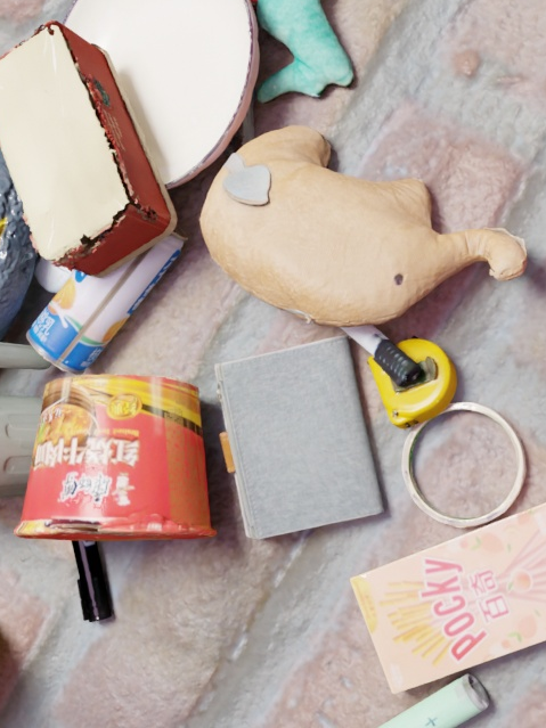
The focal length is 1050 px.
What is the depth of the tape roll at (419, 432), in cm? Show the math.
Edges: (466, 401), (466, 528)
Real span ≈ 8.9 cm
Apparent span = 528 - 401 = 127 px
Distance from the camera = focal length × real span / apparent span = 1050 × 8.9 / 127 = 73.6 cm
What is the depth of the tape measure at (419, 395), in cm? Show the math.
Edges: (401, 341), (432, 418)
Real span ≈ 5.8 cm
Apparent span = √((432 - 401)² + (418 - 341)²) = 83 px
Distance from the camera = focal length × real span / apparent span = 1050 × 5.8 / 83 = 73.4 cm
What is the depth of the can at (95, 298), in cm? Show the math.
Edges: (176, 233), (65, 371)
Real span ≈ 13.4 cm
Apparent span = √((176 - 65)² + (371 - 233)²) = 177 px
Distance from the camera = focal length × real span / apparent span = 1050 × 13.4 / 177 = 79.5 cm
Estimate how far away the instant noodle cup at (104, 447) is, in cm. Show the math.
Edges: (15, 531), (215, 531)
Real span ≈ 14.1 cm
Apparent span = 215 - 15 = 200 px
Distance from the camera = focal length × real span / apparent span = 1050 × 14.1 / 200 = 74.0 cm
